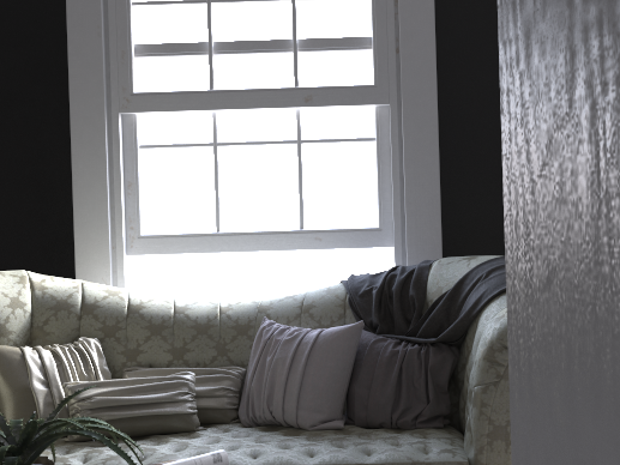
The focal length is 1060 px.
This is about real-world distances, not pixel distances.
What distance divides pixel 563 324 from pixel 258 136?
5.26 m

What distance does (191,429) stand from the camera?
14.4 feet

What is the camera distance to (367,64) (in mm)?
5370

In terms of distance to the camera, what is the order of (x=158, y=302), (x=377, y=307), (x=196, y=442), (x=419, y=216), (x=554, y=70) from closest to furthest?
(x=554, y=70), (x=196, y=442), (x=377, y=307), (x=158, y=302), (x=419, y=216)

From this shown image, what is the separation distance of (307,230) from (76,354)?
1372 millimetres

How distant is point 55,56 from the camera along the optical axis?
5593 millimetres

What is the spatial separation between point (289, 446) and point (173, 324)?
1.04 m

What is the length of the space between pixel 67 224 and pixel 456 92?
2.11 meters

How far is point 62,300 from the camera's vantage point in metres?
4.86

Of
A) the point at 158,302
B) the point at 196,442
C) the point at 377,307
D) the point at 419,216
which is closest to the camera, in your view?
the point at 196,442

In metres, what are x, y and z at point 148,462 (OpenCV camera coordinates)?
(-0.59, 0.84, 3.93)

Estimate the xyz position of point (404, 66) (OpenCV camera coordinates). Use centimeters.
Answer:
(47, -83, 530)

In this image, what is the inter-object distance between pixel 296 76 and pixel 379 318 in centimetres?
143

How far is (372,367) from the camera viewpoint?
4.41 metres

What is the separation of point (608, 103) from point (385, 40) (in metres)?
5.22

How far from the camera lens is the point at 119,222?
545 cm

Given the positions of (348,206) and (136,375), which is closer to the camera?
(136,375)

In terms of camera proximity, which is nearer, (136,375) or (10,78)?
(136,375)

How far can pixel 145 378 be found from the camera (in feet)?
14.7

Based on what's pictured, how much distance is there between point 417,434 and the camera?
4.15 metres

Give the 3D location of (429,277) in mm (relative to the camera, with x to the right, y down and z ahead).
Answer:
(527, 197, 4638)

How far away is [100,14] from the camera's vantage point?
17.8 feet

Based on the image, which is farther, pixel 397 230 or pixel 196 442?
pixel 397 230
